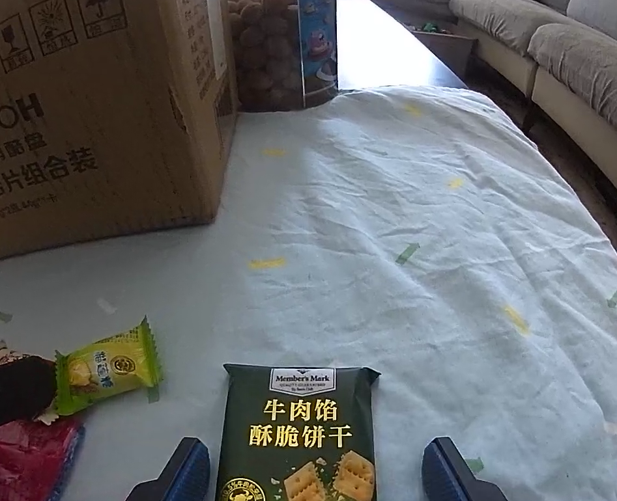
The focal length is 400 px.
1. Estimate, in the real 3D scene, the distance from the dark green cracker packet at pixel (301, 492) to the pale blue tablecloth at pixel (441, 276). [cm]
10.7 centimetres
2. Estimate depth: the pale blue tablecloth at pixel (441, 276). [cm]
16.5 centimetres
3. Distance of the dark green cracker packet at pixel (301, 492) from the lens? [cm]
9.5 centimetres
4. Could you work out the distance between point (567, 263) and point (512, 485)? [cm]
11.8 centimetres
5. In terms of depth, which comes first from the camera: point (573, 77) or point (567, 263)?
point (567, 263)
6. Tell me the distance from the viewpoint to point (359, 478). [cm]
9.8 centimetres
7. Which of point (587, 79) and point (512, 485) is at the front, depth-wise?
point (512, 485)
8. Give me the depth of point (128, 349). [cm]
13.5 centimetres
